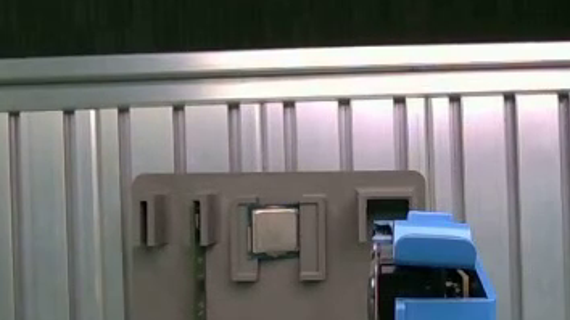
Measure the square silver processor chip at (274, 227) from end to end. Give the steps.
True size ≈ 3.2 cm
Edge pixels: (274, 208), (274, 254)
Size in pixels = 254 − 208 = 46 px
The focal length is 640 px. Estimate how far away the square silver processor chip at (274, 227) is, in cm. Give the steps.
Distance from the camera = focal length × true size ÷ size in pixels = 640 × 3.2 ÷ 46 = 44.5 cm
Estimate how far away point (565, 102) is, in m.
0.46
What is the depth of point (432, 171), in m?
0.46
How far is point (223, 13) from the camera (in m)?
1.27
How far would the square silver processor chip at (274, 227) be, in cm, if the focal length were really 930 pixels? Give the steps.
Distance from the camera = focal length × true size ÷ size in pixels = 930 × 3.2 ÷ 46 = 64.7 cm
